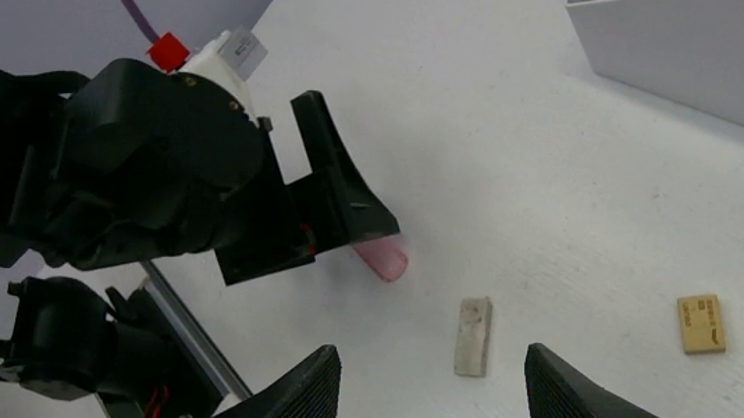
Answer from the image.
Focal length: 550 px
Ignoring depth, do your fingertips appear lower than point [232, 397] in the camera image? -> No.
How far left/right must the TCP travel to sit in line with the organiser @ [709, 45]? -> Estimate: 151 mm right.
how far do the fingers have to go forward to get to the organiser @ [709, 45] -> Something like 207 mm.
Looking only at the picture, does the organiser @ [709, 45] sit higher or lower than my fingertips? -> The organiser @ [709, 45] is higher in the picture.
